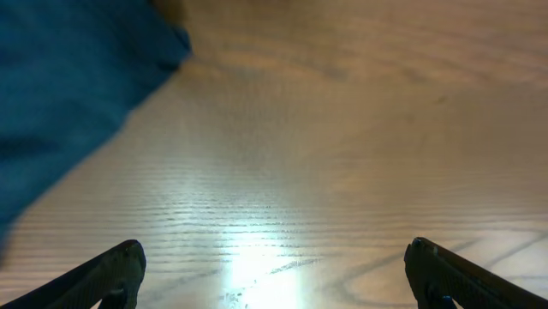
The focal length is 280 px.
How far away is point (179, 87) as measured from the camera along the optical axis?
23.4cm

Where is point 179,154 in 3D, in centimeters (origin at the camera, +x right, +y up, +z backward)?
(-8.5, 0.0, -24.3)

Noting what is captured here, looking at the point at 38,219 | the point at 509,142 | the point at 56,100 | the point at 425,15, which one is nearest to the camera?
the point at 56,100

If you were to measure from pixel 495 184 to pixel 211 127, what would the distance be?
1.064 feet

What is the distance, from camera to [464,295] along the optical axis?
0.07m

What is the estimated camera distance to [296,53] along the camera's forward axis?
248 millimetres

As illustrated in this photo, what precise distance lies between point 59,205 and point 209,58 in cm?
17.6

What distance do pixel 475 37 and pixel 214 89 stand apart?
267 mm

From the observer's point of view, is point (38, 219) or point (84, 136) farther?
point (38, 219)

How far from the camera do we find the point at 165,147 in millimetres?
240

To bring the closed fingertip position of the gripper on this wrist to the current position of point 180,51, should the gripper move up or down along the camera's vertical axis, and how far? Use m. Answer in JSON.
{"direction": "up", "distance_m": 0.105}

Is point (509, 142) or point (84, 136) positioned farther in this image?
point (509, 142)

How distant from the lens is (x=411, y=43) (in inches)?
10.53

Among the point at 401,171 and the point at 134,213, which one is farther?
the point at 401,171

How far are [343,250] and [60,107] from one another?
0.27 meters

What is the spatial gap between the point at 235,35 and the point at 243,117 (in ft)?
0.23

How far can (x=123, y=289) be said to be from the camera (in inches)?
3.25

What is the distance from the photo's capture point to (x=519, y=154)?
0.32 m

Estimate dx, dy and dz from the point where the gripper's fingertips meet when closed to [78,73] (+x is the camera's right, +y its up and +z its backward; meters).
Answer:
(-0.121, 0.084, -0.074)

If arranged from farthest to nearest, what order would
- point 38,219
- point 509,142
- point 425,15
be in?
point 509,142 → point 425,15 → point 38,219

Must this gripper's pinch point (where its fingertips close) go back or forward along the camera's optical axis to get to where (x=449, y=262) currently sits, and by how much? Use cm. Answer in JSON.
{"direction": "back", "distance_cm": 2.1}

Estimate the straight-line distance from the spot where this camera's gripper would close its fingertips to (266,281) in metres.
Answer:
0.21

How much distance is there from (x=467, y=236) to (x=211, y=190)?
30.1cm

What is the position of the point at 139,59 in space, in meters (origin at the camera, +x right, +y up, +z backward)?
(-0.088, 0.061, -0.177)

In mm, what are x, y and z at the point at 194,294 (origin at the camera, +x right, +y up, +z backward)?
(-79, -136, -269)

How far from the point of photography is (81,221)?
23.7cm

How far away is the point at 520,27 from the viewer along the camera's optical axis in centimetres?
28.8
